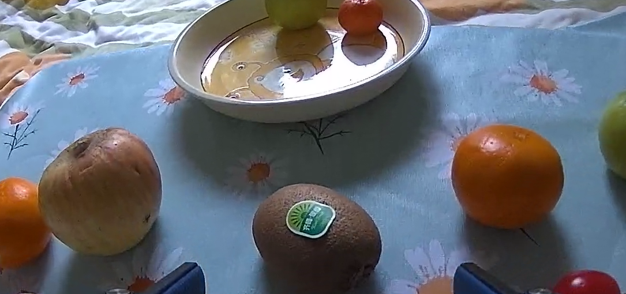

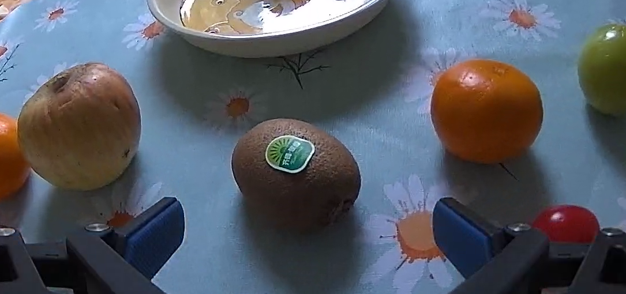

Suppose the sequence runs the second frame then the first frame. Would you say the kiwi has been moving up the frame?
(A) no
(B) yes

A

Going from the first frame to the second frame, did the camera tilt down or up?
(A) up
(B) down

B

